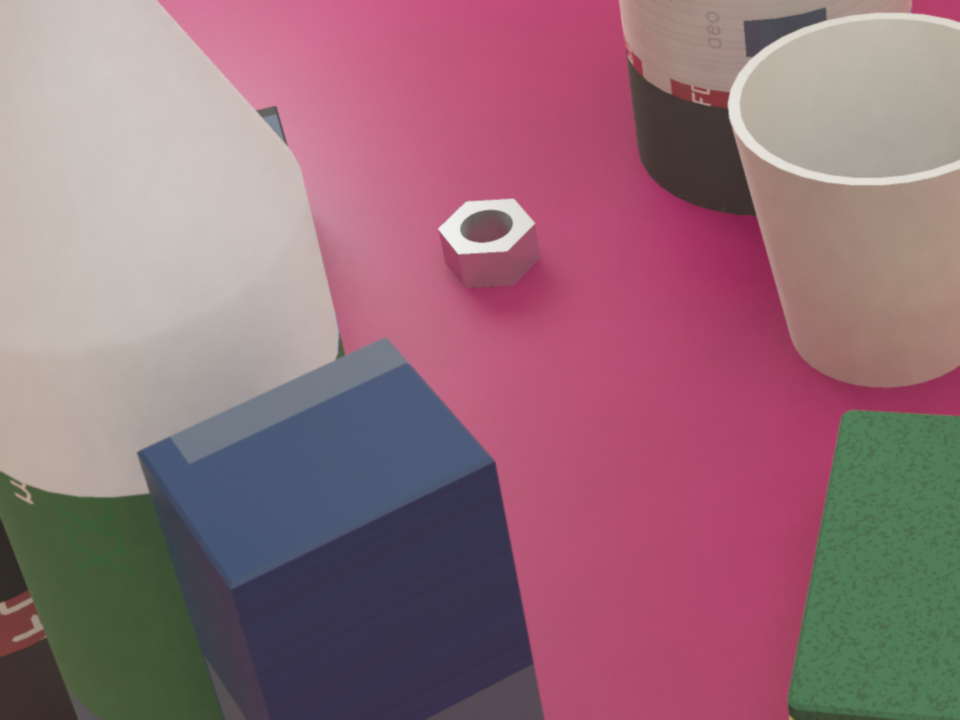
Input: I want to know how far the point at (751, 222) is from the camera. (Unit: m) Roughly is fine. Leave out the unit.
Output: 0.72
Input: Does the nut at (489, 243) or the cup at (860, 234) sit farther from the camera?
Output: nut
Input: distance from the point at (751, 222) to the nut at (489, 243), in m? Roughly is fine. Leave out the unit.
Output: 0.08
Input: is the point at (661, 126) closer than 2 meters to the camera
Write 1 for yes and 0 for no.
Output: 1
